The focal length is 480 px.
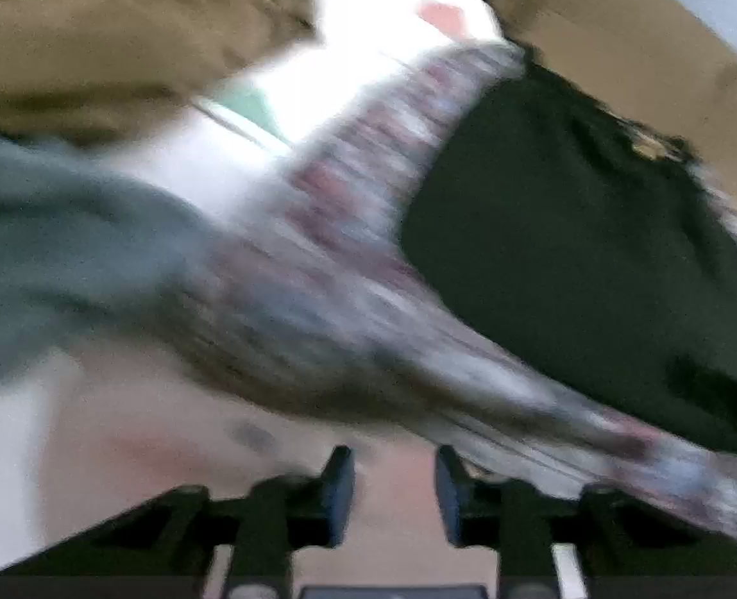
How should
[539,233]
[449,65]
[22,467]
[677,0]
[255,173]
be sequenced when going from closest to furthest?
[22,467] → [255,173] → [539,233] → [449,65] → [677,0]

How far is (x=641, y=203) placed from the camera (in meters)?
0.367

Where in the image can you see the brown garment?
[97,22]

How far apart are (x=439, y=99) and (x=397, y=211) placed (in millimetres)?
147

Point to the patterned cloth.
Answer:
[334, 292]

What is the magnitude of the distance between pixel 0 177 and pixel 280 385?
0.451 feet

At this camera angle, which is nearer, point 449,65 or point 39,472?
point 39,472

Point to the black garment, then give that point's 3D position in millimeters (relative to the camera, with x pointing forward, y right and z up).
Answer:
(578, 253), at (308, 145, 34)

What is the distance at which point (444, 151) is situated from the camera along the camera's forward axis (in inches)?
13.01

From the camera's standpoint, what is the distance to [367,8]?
1.320 feet

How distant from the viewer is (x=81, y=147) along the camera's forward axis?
0.722ft

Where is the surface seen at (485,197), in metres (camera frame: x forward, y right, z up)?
(0.313, 0.079, 0.071)

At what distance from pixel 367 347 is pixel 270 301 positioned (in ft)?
0.137

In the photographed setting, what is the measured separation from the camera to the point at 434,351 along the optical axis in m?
0.187

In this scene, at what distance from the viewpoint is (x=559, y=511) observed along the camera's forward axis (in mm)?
80

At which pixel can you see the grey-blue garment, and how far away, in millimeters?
(13, 253), 150 millimeters

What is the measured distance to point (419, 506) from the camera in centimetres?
18.4

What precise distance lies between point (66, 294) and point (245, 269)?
0.246 ft

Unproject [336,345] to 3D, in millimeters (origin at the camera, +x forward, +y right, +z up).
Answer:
(180, -12, -18)

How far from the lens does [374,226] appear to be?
26.1 cm

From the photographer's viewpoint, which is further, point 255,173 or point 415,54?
point 415,54
